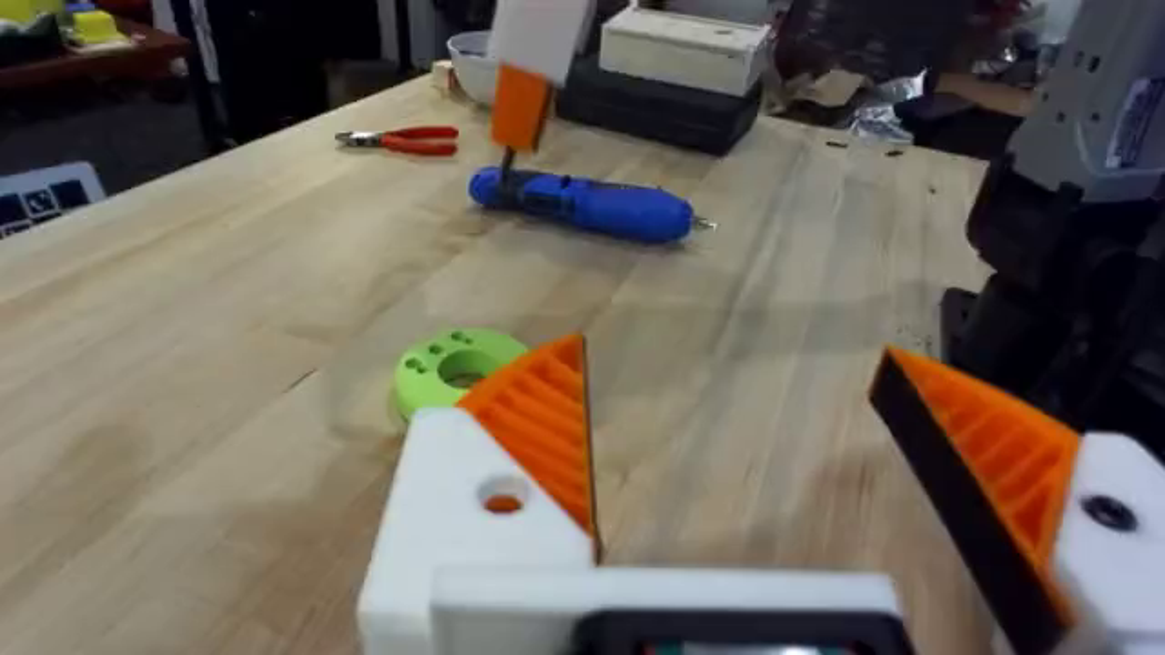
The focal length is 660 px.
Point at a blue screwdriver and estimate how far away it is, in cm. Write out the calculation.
Location: (641, 215)
Endpoints: (471, 190), (714, 225)
Size in the image = √((714 − 471)² + (225 − 190)²) = 246 px
Real size ≈ 23.0 cm
Depth = focal length × real size / size in the image = 660 × 23.0 / 246 = 61.7 cm
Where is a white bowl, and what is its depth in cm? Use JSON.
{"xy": [470, 60], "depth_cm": 78.0}
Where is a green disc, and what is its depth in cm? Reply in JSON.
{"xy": [455, 357], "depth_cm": 41.5}
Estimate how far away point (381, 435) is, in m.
0.379
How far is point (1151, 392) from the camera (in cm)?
34.0
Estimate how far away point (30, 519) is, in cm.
31.8
